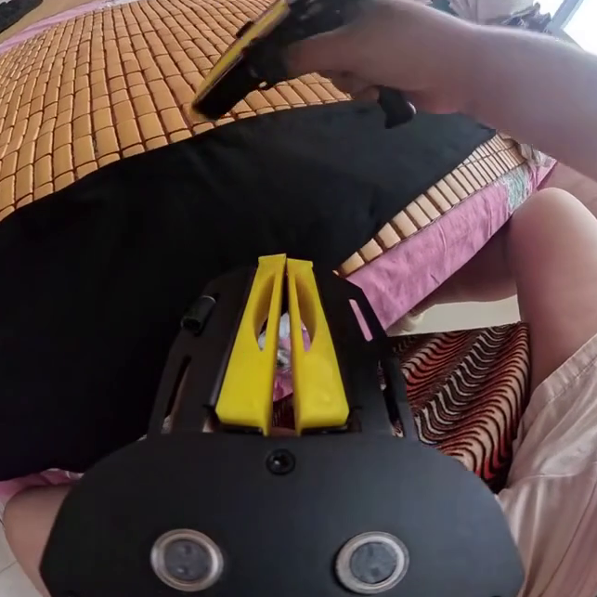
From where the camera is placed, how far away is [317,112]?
0.224m

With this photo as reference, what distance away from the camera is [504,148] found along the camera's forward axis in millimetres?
334

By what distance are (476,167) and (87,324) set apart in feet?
1.457

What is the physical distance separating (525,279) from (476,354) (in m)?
0.127

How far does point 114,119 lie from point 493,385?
18.12 inches

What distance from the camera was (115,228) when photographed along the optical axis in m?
0.143

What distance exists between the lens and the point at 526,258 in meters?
0.279

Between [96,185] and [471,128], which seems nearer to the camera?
[96,185]

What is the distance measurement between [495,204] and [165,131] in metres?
0.410

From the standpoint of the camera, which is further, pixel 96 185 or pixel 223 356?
pixel 96 185

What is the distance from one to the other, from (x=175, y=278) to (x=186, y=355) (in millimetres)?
89

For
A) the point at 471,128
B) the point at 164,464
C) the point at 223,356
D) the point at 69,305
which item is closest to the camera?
the point at 164,464

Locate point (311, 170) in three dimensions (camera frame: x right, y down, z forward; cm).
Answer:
(1.1, -10.3, 19.6)

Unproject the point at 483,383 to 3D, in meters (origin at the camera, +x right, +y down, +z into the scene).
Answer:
(0.189, 0.095, 0.228)

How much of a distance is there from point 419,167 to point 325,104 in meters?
0.124

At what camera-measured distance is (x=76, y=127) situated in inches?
6.38

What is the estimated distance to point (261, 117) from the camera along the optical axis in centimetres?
20.2

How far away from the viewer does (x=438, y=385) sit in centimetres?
27.6

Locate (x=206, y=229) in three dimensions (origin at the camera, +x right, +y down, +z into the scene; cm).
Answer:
(-6.1, -4.4, 16.2)

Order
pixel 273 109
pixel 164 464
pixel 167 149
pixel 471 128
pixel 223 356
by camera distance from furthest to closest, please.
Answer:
pixel 471 128, pixel 273 109, pixel 167 149, pixel 223 356, pixel 164 464

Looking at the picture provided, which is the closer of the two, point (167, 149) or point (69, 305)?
point (69, 305)

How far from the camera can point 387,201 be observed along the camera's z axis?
213 millimetres

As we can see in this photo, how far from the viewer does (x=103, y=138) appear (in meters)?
0.168
